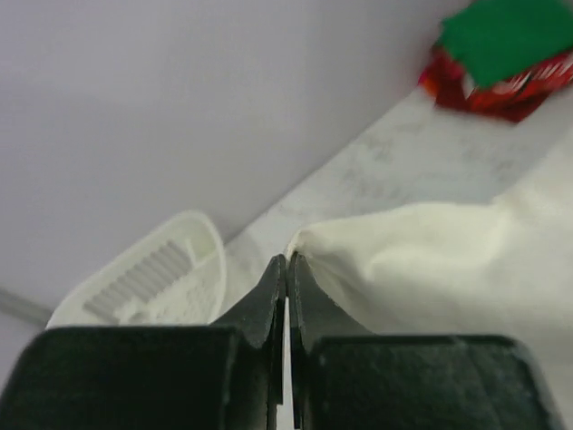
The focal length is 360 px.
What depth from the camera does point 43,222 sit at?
2.099 ft

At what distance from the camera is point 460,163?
2.337ft

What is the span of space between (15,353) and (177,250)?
0.33m

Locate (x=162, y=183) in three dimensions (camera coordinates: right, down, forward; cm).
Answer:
(-24.6, -6.2, 70.9)

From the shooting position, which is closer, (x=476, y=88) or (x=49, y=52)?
(x=49, y=52)

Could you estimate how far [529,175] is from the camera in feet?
2.07

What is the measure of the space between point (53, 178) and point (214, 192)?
29.6cm

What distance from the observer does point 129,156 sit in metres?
0.65

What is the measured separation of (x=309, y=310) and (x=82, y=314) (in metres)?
0.82

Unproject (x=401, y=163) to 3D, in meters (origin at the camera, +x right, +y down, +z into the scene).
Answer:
(0.252, -0.113, 0.777)

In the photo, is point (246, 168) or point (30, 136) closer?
point (30, 136)

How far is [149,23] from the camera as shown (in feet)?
1.83

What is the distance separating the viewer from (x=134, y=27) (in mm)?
552

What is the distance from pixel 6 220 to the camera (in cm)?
61.1

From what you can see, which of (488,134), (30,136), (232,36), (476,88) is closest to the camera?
(30,136)

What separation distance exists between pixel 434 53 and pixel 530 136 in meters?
0.29

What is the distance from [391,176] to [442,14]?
0.41 meters

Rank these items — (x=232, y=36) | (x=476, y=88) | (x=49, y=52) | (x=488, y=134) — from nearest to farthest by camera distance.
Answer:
(x=49, y=52)
(x=232, y=36)
(x=476, y=88)
(x=488, y=134)

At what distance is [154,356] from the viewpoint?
3.2 cm

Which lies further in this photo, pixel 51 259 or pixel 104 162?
pixel 51 259

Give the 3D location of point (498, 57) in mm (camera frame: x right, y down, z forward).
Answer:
(395, -294, 651)

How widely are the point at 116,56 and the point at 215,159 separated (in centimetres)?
25.2

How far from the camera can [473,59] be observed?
2.177ft
